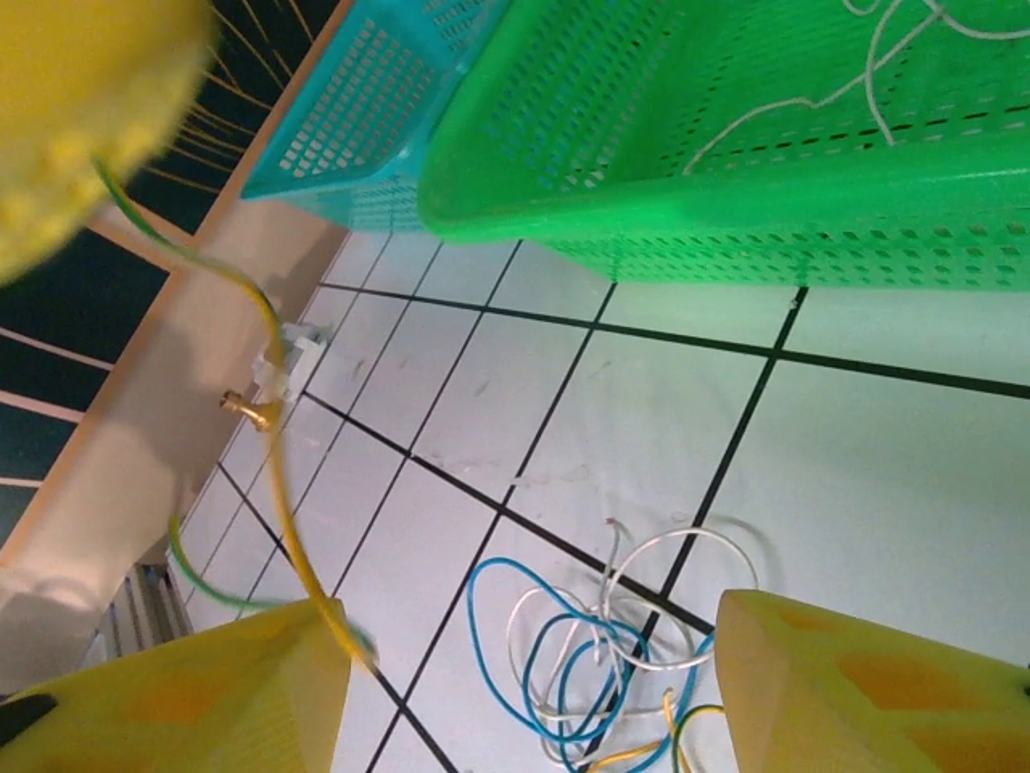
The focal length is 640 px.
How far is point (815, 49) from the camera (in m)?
0.283
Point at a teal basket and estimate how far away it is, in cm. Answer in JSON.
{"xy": [345, 153], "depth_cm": 60.5}
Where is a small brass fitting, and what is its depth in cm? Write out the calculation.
Location: (263, 414)
Edge pixels: (221, 403), (275, 419)
Size in pixels = sqrt((275 - 221)^2 + (419 - 403)^2) = 56 px
Actual size ≈ 4.5 cm
Depth = focal length * actual size / size in pixels = 640 * 4.5 / 56 = 51.4 cm
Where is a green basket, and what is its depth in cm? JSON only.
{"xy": [564, 145], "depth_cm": 32.0}
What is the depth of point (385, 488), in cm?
38.2
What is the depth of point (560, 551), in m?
0.266
